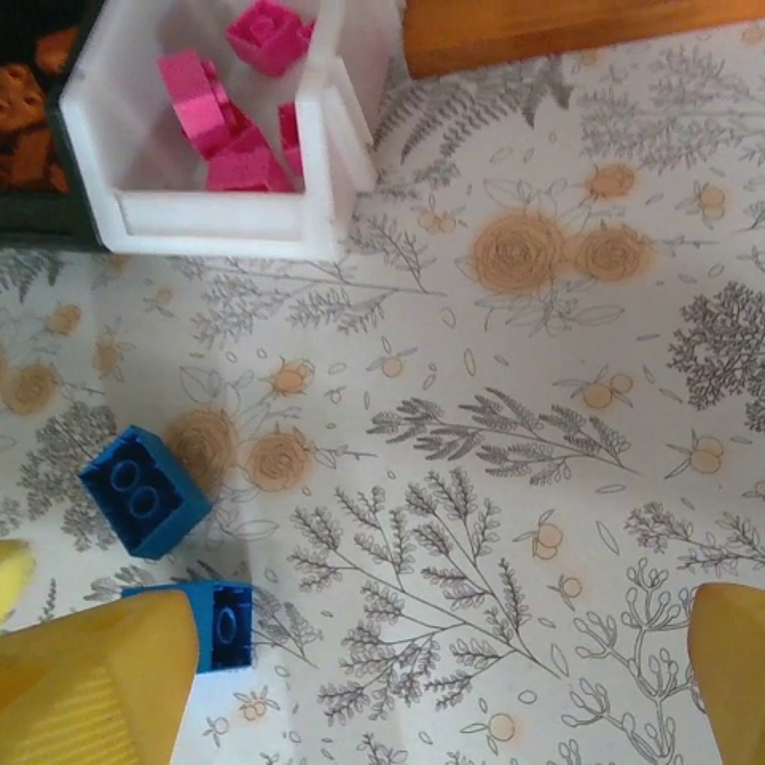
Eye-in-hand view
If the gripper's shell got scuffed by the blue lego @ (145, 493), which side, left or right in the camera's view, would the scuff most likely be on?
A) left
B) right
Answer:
A
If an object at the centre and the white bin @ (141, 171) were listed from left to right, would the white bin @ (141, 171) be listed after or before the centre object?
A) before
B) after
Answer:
A
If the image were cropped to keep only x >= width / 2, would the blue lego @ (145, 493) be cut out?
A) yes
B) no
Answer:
A
